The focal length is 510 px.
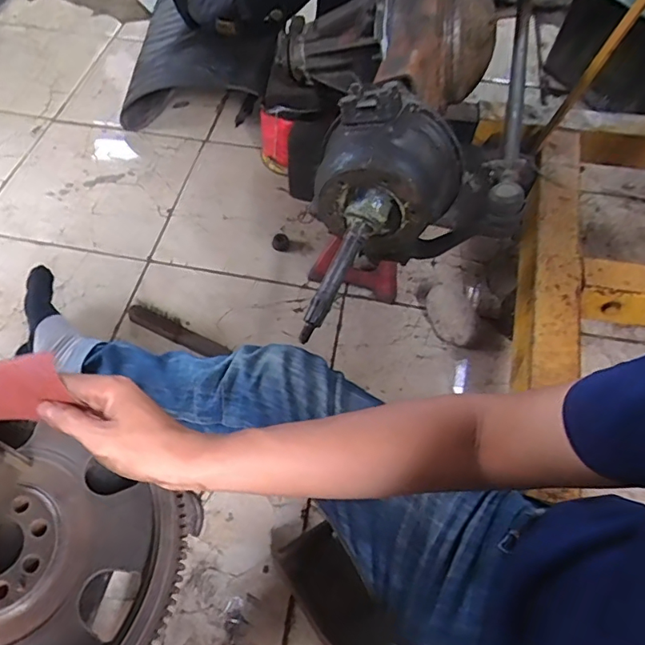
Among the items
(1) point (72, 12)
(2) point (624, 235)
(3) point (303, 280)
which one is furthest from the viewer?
(1) point (72, 12)

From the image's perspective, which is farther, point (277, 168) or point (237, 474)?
point (277, 168)

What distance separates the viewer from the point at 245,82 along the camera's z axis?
1177 mm

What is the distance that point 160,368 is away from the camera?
720 millimetres

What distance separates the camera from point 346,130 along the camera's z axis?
0.665 meters

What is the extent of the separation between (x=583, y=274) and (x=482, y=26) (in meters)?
0.410

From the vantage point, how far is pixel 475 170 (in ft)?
3.233

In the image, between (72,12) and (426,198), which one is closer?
(426,198)

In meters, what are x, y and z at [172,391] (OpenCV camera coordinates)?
(-0.215, 0.099, 0.700)

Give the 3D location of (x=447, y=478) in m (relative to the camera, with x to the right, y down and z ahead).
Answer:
(0.092, 0.119, 0.392)

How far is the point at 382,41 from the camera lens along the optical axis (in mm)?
847

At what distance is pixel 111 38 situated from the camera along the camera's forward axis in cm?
143.5

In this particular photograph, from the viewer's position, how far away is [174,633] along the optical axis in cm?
64.3

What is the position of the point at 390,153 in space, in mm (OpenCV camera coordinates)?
(76, -198, 634)

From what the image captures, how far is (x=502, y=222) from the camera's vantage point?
65.7 centimetres

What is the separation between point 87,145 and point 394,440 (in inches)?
45.27

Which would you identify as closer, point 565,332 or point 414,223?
point 414,223

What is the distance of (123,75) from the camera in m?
1.331

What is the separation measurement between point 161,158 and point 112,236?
269mm

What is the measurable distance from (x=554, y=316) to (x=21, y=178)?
3.669 ft

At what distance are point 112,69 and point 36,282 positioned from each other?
2.623ft

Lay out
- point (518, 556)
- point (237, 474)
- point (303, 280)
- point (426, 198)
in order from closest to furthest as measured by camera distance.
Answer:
point (237, 474) → point (518, 556) → point (426, 198) → point (303, 280)

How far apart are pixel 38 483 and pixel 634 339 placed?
976 mm
